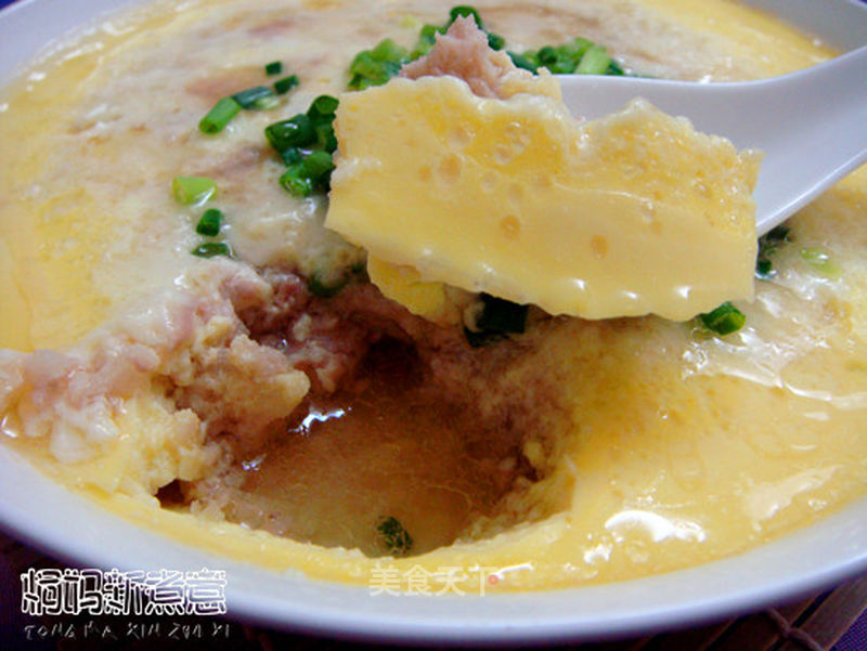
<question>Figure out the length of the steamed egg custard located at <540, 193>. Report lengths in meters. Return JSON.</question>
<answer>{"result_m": 0.065}</answer>
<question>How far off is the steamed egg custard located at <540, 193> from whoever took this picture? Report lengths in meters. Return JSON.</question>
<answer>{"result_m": 0.182}</answer>
